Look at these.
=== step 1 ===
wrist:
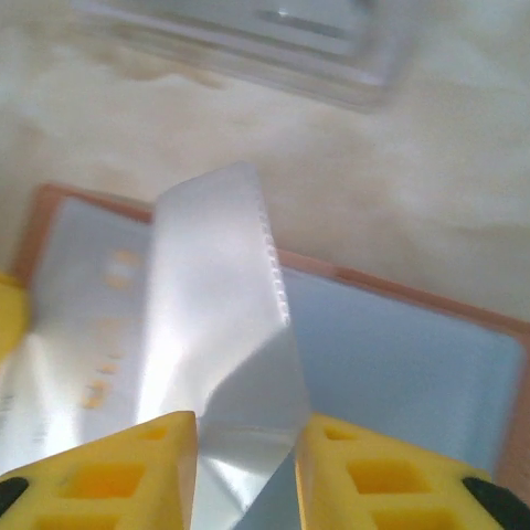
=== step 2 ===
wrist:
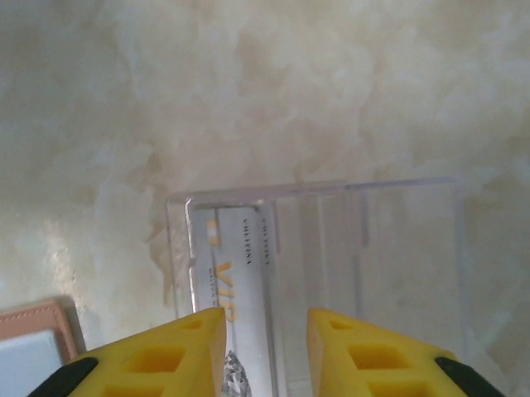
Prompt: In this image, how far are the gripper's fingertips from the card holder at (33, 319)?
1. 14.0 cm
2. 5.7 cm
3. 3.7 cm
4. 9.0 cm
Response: 1

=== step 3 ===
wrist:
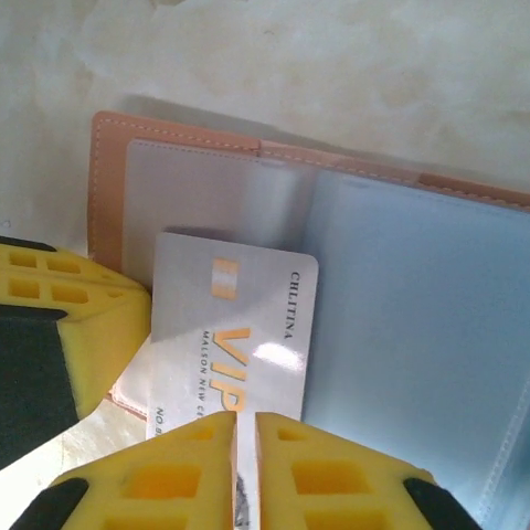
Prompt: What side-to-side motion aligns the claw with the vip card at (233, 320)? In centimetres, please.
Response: left 0.4 cm

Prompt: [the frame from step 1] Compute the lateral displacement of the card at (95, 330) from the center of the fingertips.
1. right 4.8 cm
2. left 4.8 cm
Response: 2

